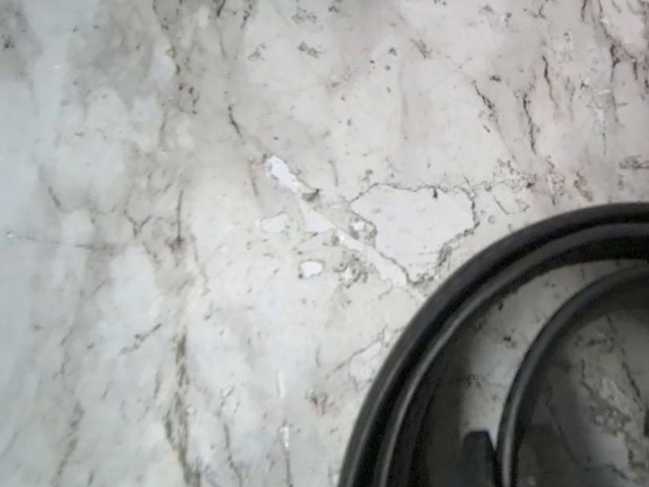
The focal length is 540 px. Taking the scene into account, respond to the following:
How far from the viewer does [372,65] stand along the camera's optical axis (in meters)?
0.153

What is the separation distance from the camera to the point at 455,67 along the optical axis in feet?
0.486

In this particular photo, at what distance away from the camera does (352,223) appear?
142mm

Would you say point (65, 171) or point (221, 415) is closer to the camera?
point (221, 415)

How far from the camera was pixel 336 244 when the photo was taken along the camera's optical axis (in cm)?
14.2

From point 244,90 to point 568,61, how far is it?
0.303ft

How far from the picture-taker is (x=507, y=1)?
15.1cm

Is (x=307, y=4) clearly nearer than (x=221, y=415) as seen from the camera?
No

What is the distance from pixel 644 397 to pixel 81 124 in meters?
0.155

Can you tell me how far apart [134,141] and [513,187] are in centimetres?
9.9

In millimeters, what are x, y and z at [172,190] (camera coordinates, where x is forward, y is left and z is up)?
(153, 35, 14)

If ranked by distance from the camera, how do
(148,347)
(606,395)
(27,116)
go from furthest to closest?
(27,116) > (148,347) > (606,395)

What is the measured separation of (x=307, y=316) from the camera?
0.139m

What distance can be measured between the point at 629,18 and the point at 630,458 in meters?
0.116

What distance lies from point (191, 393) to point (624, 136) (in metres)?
0.122

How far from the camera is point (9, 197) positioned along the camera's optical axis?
0.524ft

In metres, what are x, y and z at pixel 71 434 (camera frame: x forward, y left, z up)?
(0.142, 0.049, -0.035)

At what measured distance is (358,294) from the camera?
0.137 metres

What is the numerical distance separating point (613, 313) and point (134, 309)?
113 mm

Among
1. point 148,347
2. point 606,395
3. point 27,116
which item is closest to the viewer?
point 606,395

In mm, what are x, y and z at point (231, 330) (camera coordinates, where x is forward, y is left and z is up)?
(141, 19, -17)

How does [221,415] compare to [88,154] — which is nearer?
[221,415]

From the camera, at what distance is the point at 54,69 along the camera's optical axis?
168mm
